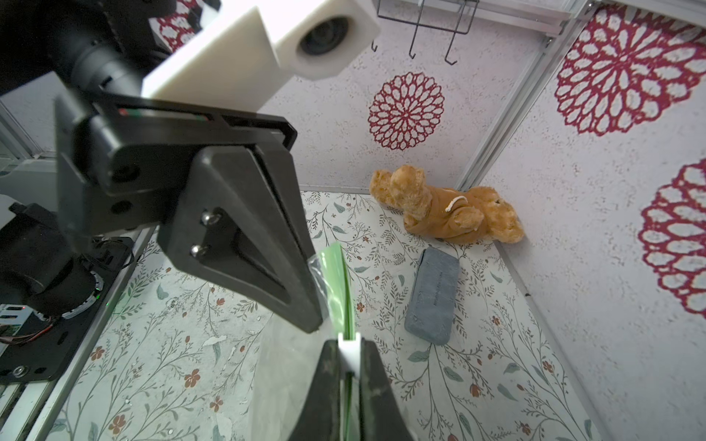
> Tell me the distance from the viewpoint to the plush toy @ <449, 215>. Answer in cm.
Looking through the camera, the plush toy @ <449, 215> is about 47.7 cm away.
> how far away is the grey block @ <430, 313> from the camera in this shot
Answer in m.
The grey block @ <430, 313> lies at roughly 0.402 m from the camera.
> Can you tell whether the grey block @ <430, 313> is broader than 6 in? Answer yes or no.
no
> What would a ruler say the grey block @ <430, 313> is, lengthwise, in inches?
The longest visible dimension of the grey block @ <430, 313> is 6.4 in.
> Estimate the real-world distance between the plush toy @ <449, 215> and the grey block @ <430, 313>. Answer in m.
Measured in 3D, the distance from the plush toy @ <449, 215> to the grey block @ <430, 313> is 0.179 m.
